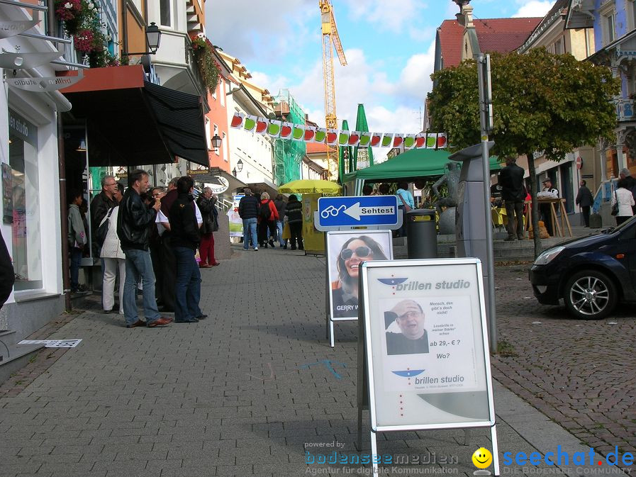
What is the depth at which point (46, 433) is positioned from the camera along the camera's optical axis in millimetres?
5433

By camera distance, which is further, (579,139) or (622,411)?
(579,139)

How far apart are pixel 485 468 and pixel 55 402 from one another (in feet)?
11.8

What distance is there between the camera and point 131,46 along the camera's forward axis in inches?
792

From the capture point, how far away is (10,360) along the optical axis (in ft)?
23.3

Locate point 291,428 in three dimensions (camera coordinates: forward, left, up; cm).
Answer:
(541, 18, -131)

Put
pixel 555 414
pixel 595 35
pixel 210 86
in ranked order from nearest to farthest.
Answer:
pixel 555 414 → pixel 210 86 → pixel 595 35

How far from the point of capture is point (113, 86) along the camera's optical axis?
36.2 ft

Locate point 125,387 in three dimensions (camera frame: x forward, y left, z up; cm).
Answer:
(680, 167, -129)

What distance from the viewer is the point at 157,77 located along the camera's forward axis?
2270 cm

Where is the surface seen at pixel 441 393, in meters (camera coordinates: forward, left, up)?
(4.41, -0.69, -0.87)

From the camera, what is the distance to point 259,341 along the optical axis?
8961mm

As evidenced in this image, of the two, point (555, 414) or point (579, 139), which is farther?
point (579, 139)

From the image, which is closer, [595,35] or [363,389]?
[363,389]

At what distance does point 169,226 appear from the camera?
10726 millimetres

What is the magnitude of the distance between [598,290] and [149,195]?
19.4 feet

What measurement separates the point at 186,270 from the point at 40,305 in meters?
1.90

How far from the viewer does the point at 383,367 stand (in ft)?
14.5

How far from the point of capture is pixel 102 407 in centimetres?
611

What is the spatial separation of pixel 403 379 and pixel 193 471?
1332 millimetres

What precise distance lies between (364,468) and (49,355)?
15.9 feet

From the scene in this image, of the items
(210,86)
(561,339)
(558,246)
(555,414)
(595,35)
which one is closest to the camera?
(555,414)

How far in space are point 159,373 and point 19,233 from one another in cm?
395
